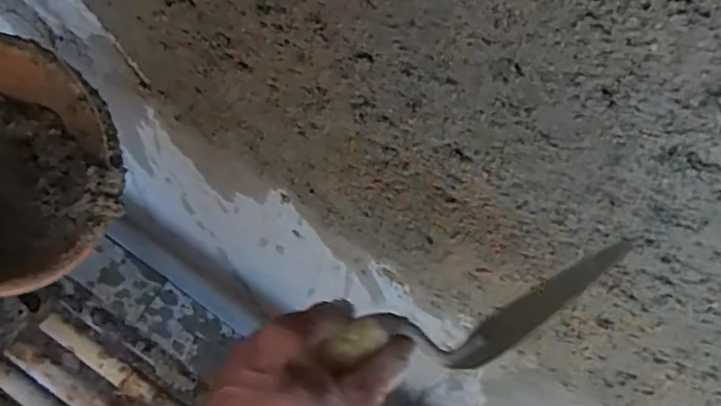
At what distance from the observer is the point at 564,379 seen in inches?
32.15

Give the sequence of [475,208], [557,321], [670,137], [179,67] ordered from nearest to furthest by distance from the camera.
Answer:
[670,137] < [475,208] < [557,321] < [179,67]

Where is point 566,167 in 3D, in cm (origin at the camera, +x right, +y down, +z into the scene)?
(14.1, -2.4, 47.3)

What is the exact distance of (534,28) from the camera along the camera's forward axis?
38.9 cm

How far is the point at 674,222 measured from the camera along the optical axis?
44.8 centimetres

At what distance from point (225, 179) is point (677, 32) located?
0.822m

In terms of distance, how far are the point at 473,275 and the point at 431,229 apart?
70 millimetres

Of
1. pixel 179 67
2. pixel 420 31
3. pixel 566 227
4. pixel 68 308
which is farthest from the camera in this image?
pixel 68 308

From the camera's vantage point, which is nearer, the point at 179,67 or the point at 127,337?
the point at 179,67

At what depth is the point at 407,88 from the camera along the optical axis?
0.513 m

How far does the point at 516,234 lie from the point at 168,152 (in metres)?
0.752

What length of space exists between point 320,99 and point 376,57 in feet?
0.445

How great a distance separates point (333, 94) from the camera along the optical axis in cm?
61.0

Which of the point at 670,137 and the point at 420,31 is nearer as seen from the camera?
the point at 670,137

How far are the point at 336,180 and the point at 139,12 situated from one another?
0.293 meters

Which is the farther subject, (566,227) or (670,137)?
(566,227)

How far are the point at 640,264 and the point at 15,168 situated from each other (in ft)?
2.141

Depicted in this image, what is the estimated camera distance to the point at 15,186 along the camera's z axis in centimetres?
72.2

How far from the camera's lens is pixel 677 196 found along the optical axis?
16.81 inches

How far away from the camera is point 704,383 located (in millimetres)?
613

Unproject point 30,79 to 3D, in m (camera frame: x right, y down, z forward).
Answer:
(-0.355, -0.132, 0.690)

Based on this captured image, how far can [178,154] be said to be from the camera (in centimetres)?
113.2

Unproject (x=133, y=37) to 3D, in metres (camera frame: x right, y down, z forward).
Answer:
(-0.291, -0.210, 0.835)
